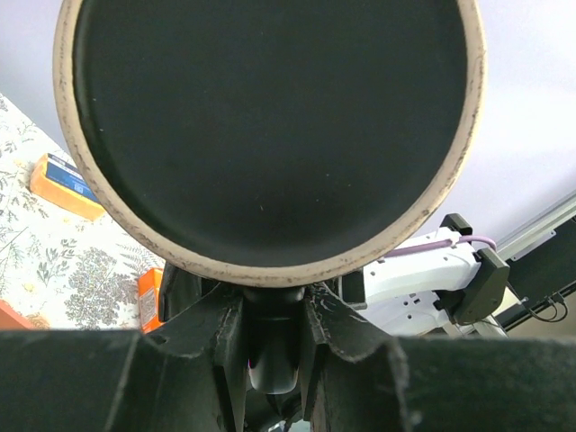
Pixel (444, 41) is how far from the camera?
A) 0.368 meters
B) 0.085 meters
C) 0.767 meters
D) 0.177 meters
B) 0.085 meters
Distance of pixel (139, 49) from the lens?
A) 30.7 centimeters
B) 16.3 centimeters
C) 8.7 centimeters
C) 8.7 centimeters
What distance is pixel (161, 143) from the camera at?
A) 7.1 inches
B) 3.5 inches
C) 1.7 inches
B) 3.5 inches
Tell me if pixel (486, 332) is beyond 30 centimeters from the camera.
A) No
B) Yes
B) Yes
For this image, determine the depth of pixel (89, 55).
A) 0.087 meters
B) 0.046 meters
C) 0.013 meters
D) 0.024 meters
A) 0.087 meters
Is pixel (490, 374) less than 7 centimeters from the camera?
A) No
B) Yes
B) Yes
